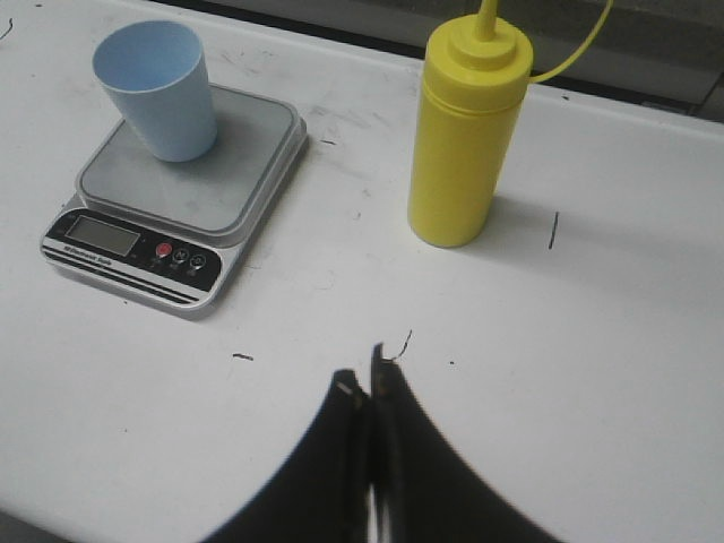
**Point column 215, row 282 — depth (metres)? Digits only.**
0.404

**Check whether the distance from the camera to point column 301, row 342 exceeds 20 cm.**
yes

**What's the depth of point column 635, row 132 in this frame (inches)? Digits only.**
20.0

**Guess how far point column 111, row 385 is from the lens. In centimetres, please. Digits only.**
38.7

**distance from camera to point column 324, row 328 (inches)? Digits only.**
16.0

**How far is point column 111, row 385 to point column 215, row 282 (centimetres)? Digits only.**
9.8

